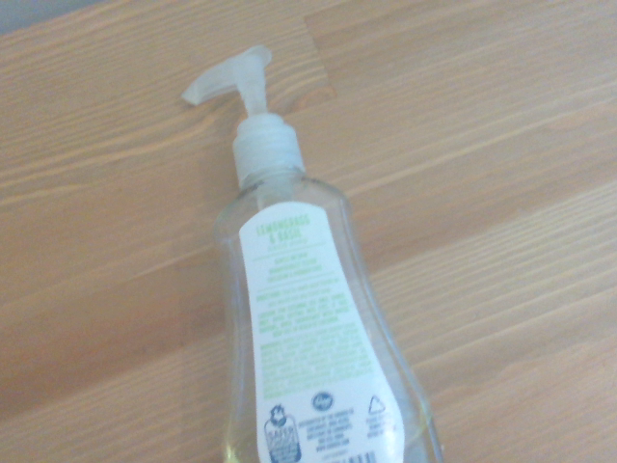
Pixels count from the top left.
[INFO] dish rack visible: No.
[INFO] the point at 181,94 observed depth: 26.8 centimeters.
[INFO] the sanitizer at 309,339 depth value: 19.7 centimeters.
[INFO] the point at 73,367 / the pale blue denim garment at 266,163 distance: Not found.
